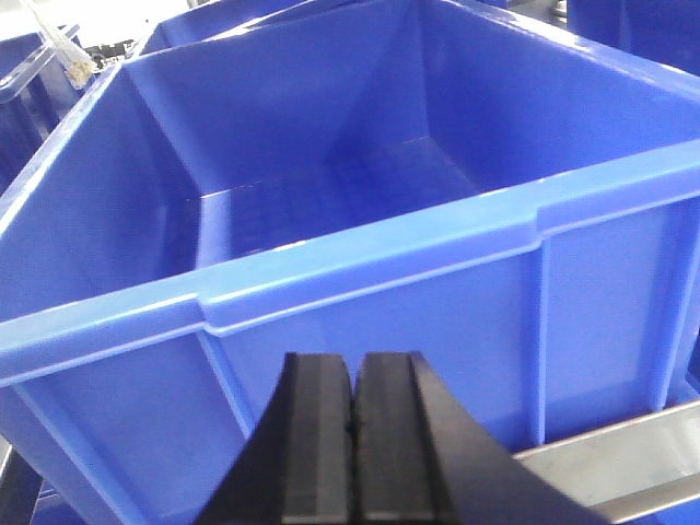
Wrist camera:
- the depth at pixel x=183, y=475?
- 24.6 cm.
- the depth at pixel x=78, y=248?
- 33.9 cm.
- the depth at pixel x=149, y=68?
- 57.2 cm.
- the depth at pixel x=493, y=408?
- 26.0 cm.
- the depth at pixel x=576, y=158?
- 34.1 cm.
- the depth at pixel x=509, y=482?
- 7.1 cm.
